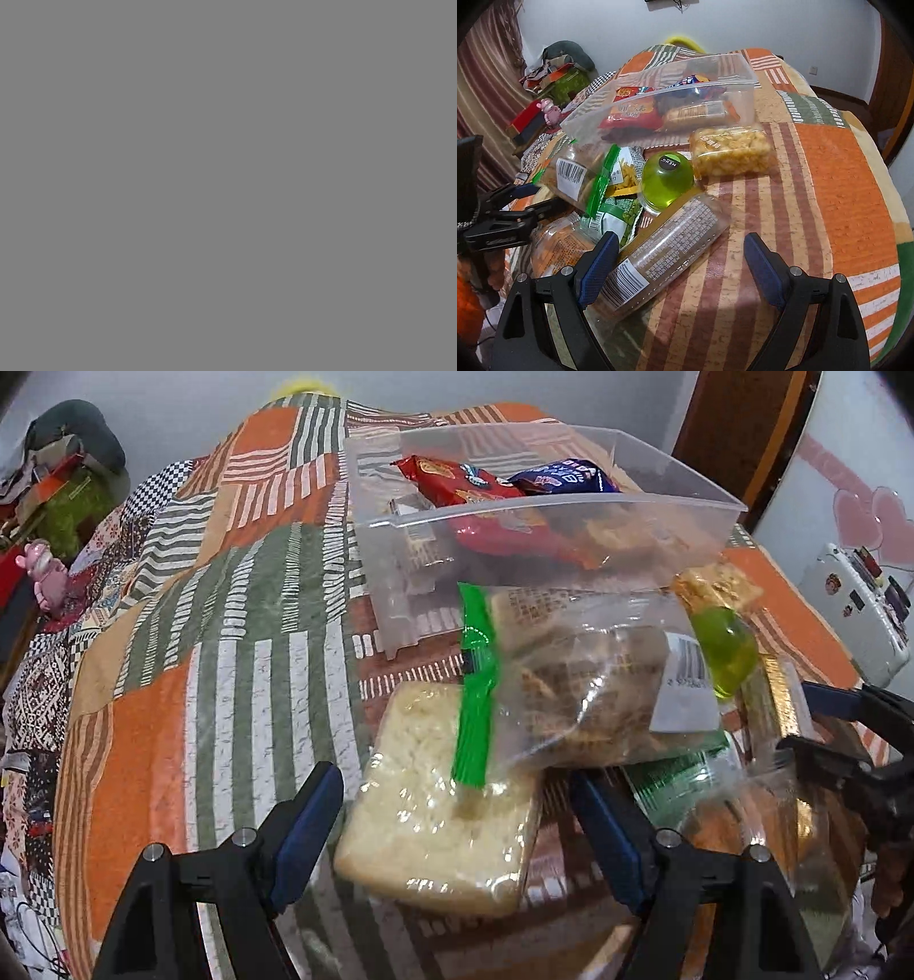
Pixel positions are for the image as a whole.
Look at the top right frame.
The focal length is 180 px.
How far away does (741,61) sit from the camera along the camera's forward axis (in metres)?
0.179

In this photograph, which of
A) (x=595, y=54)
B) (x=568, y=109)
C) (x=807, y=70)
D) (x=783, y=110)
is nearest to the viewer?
(x=783, y=110)

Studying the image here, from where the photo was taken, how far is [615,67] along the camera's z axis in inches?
52.61

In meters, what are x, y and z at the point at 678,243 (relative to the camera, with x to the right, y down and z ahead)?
(-0.001, 0.032, 0.101)

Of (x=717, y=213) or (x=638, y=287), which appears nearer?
(x=638, y=287)

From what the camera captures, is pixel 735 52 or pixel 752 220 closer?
pixel 752 220

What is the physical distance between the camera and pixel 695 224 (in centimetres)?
10.5

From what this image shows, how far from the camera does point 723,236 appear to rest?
12.3 centimetres

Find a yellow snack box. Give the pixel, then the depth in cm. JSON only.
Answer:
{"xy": [731, 154], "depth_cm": 14.1}

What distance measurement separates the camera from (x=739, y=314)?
83 millimetres

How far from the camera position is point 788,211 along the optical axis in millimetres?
121

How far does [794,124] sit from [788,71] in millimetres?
399

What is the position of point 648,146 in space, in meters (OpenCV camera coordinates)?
(-0.041, -0.055, 0.217)

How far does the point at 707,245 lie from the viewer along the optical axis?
107 millimetres

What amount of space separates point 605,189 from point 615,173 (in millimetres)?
20

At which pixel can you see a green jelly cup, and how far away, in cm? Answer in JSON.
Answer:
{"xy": [668, 180], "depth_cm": 13.4}

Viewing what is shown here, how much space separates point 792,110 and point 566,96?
1707 mm

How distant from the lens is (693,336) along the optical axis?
0.081m

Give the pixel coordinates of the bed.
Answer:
(837, 177)

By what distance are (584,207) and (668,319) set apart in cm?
10.8
